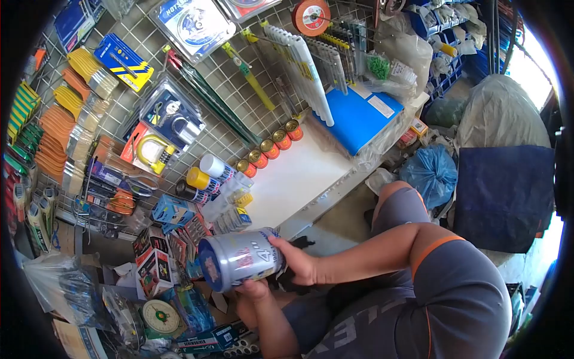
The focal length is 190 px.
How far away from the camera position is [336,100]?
59.7cm

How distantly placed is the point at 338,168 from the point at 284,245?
35.9 centimetres

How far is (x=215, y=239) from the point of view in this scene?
29.8cm

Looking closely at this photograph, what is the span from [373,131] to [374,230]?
318mm

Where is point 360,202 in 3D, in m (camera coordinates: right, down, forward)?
(0.372, 0.139, 0.885)

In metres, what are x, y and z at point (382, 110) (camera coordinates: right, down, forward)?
(0.337, -0.230, 0.559)

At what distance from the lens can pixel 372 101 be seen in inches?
22.50

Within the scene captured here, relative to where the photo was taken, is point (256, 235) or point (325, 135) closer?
point (256, 235)

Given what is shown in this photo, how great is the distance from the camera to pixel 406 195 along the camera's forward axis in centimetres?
37.3

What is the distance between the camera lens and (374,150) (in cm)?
56.6

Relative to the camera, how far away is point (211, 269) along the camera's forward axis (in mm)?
298

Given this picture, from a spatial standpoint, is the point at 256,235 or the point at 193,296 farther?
the point at 193,296

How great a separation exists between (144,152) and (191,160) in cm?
26.6

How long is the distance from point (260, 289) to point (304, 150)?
0.498 meters

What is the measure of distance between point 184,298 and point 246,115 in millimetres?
708

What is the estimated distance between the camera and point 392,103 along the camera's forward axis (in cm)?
55.1

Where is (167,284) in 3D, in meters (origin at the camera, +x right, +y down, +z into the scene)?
(-0.435, 0.396, 0.476)

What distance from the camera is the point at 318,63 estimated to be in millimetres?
503

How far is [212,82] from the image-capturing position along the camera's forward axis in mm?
457

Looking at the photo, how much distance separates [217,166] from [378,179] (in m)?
0.596
